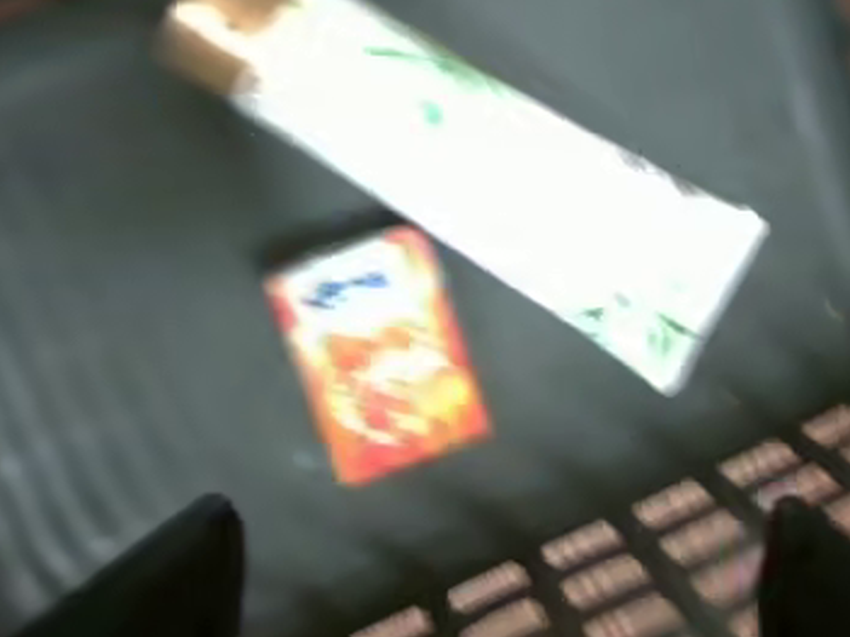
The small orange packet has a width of 53 millimeters.
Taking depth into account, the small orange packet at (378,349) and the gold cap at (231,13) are 113 millimeters apart.
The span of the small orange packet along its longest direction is 78 millimeters.
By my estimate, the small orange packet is 260 millimeters from the camera.
